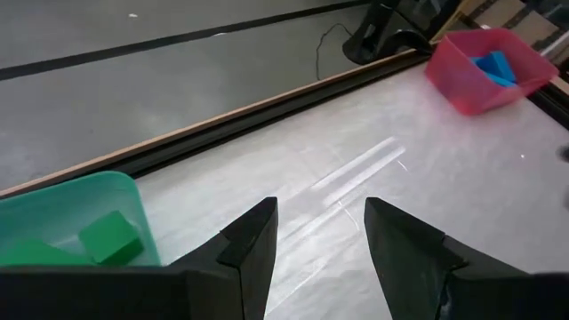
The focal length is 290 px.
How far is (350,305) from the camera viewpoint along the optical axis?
9.84 inches

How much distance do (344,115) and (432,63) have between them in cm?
20.7

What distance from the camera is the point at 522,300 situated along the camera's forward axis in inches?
1.59

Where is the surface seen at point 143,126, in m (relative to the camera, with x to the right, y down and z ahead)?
(-0.636, -0.162, 1.269)

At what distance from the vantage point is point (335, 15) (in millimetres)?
2171

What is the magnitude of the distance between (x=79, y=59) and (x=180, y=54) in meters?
0.48

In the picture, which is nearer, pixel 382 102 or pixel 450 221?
pixel 450 221

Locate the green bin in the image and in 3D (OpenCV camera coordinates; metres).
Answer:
(72, 221), at (-0.161, 0.044, 0.214)

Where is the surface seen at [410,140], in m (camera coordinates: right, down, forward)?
(0.166, -0.030, 0.387)

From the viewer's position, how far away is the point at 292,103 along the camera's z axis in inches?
13.96

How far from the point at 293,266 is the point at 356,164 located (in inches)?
5.69

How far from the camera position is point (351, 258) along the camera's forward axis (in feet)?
0.90

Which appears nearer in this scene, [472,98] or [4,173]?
[472,98]

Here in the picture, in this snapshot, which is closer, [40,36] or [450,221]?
[450,221]

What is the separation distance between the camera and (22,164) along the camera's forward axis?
1.07 metres

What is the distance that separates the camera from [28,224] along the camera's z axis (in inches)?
7.68

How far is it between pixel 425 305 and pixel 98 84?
1625mm

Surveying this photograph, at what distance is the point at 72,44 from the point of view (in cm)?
143.8
